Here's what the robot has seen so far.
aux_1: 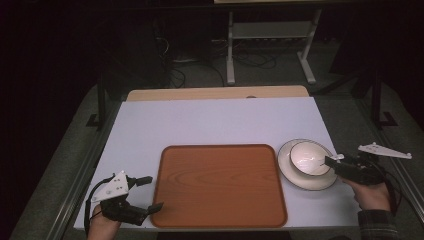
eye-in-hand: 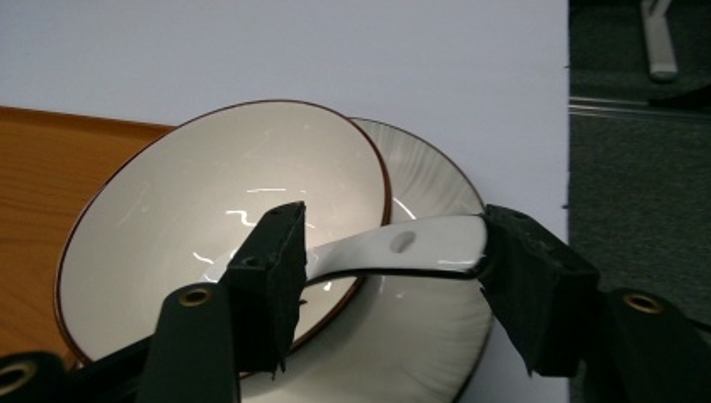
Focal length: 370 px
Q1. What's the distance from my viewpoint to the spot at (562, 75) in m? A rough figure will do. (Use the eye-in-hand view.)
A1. 0.25

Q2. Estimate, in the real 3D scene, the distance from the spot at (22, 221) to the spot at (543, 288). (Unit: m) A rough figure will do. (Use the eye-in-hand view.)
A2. 0.31

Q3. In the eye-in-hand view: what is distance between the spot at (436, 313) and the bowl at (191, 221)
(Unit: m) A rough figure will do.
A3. 0.11

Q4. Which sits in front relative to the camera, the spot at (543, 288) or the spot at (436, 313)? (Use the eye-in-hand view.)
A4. spot at (543, 288)

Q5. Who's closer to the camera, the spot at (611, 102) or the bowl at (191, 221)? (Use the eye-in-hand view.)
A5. bowl at (191, 221)

